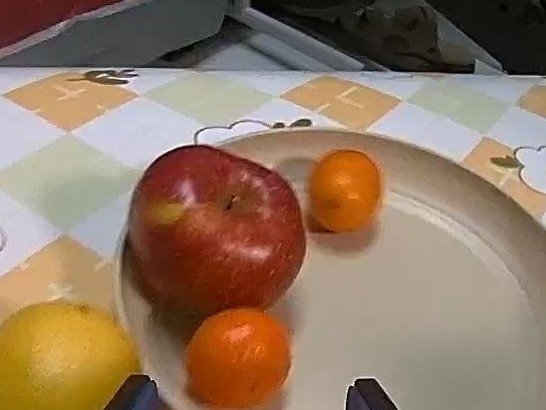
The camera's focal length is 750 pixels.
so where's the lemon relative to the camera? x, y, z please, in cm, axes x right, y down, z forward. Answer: (-5.6, 4.1, 21.0)
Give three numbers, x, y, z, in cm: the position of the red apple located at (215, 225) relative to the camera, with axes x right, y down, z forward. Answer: (-1.1, 0.2, 25.8)
